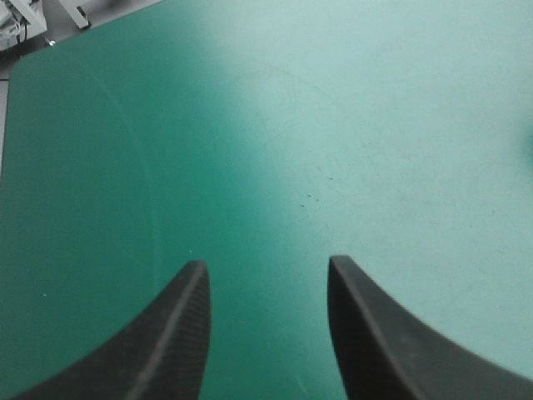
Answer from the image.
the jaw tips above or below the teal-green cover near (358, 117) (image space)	below
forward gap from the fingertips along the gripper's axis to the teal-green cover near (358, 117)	351 mm
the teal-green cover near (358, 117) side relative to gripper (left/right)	right
